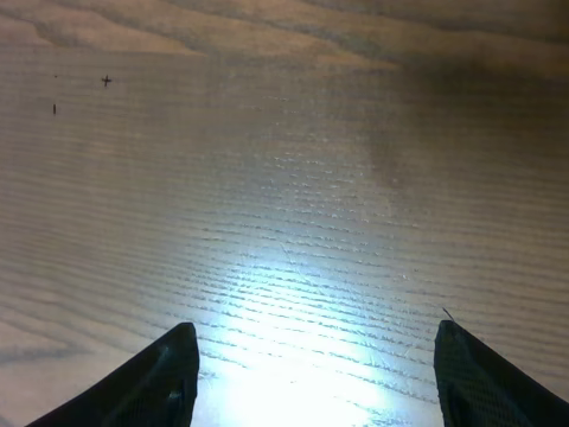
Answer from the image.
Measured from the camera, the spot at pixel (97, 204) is 9.2 in away.
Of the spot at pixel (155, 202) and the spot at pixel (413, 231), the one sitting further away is the spot at pixel (155, 202).
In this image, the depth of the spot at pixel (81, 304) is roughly 9.6 in.
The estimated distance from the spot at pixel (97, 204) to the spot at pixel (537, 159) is 9.3 in.
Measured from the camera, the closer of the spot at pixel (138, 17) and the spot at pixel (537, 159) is the spot at pixel (537, 159).
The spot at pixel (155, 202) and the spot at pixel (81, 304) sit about 3.2 in from each other.
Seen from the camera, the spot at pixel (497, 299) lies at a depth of 7.1 in.
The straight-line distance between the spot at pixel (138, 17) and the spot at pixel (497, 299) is 9.4 in.
